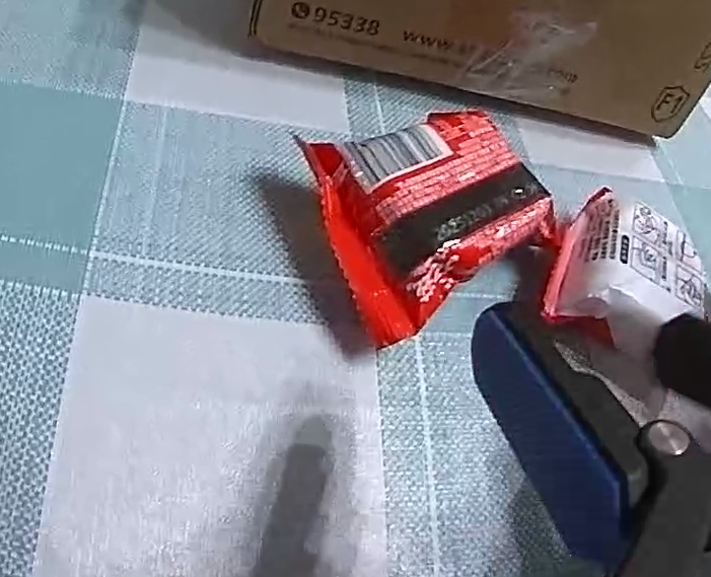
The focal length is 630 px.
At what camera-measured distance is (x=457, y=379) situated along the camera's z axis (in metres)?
0.201

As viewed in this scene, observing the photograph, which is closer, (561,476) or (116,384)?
(561,476)

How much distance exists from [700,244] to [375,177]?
0.192 metres

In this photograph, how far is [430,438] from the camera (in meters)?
0.187

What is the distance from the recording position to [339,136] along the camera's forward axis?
9.50 inches

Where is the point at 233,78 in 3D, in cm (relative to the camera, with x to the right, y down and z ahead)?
(-4.9, -8.5, 23.9)

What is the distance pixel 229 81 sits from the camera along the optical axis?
237mm

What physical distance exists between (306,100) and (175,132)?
5.9cm

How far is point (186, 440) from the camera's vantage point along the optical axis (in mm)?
162

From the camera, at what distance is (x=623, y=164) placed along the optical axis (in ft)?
0.968

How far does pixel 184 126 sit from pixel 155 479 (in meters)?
0.130

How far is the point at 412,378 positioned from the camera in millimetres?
195

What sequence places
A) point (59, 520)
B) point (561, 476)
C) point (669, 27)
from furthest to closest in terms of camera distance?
point (669, 27) → point (59, 520) → point (561, 476)

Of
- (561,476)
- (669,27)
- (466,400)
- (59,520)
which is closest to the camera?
(561,476)

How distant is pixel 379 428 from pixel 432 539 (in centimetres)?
3.8

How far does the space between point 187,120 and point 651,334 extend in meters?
0.188

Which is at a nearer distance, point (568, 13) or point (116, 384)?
point (116, 384)

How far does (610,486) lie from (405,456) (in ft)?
0.354

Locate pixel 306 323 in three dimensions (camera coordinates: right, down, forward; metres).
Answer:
(-0.015, 0.011, 0.193)

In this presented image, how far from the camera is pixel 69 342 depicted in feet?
0.534

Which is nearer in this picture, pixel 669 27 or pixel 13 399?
pixel 13 399

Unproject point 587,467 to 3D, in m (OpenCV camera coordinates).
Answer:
(0.034, 0.027, 0.083)

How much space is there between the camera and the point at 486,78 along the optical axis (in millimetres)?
263
